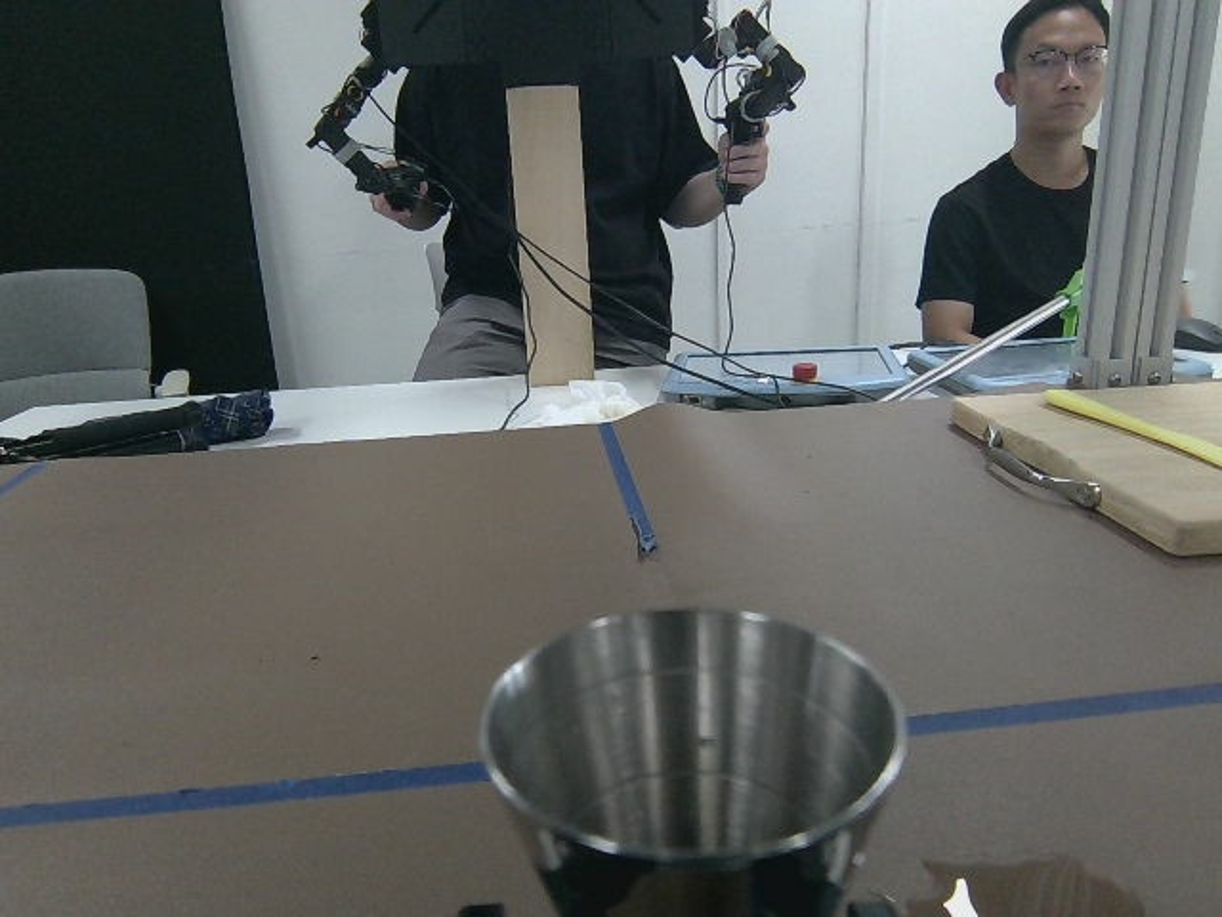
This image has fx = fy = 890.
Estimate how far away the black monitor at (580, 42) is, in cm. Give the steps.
True size ≈ 40.2 cm
Endpoints: (380, 42), (697, 42)
Size in pixels = 697 - 380 = 317 px
Distance = focal length · true size / size in pixels = 890 · 40.2 / 317 = 112.9 cm
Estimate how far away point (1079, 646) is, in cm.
33.3
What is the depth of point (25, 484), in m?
0.60
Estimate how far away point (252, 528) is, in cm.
49.6
